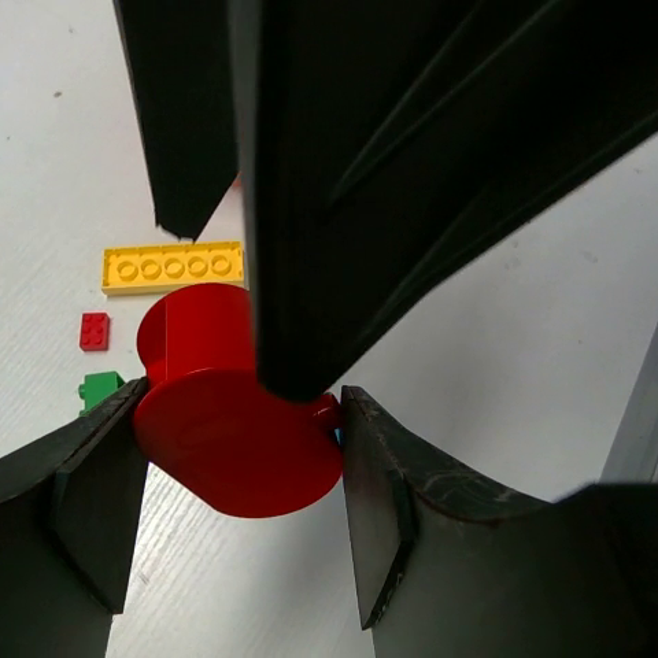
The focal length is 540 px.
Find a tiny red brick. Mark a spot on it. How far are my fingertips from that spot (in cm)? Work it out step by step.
Where the fingertips would meet: at (247, 395), depth ≈ 14.9 cm
Tiny red brick: at (95, 322), depth ≈ 35.4 cm
Ahead = object depth - fingertip depth = 35.4 - 14.9 = 20.5 cm
Right of the fingertips ≈ -10.7 cm
Down from the fingertips ≈ -2.4 cm
Straight-line distance = √(ahead² + right² + down²) = √(20.5² + (-10.7)² + (-2.4)²) = 23.2 cm
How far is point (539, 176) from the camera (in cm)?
7.4
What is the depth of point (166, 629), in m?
0.29
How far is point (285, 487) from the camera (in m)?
0.14
